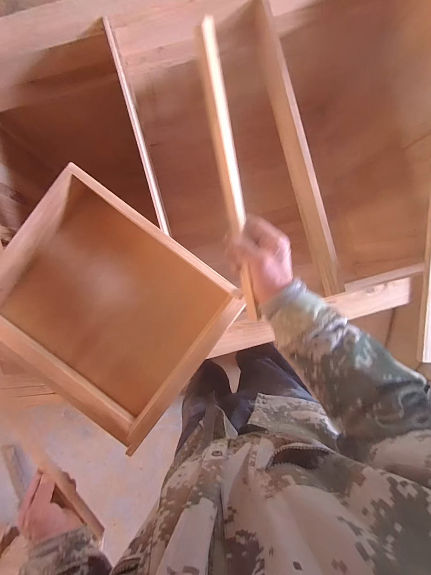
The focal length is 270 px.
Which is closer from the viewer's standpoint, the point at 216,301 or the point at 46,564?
the point at 46,564

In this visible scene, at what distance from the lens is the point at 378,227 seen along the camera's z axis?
45.67 inches

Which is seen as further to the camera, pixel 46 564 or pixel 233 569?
pixel 46 564

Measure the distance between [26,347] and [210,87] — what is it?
1.931ft

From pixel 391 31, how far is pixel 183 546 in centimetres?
126.9

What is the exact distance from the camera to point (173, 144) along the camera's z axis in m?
1.154

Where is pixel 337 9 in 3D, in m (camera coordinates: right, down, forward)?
(0.376, -0.870, 0.886)

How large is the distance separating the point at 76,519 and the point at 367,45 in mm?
1441

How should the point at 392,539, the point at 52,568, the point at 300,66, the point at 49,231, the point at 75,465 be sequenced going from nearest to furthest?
the point at 392,539
the point at 52,568
the point at 49,231
the point at 300,66
the point at 75,465

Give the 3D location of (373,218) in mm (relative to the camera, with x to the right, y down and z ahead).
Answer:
(638, -285, 1172)

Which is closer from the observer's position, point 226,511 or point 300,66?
point 226,511

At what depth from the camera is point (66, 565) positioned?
1.177 feet

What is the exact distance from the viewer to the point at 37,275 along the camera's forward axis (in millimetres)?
561

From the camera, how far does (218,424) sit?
22.57 inches

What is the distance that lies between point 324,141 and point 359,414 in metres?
1.200

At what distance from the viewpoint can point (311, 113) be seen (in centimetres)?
116.9

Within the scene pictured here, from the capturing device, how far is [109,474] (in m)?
1.162

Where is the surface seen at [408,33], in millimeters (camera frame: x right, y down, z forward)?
(540, -717, 817)

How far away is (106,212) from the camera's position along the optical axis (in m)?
0.538

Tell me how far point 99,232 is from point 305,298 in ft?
1.384

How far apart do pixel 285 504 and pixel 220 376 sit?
0.898 meters

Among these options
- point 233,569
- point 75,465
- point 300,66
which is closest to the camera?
point 233,569

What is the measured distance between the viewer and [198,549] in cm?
22.2
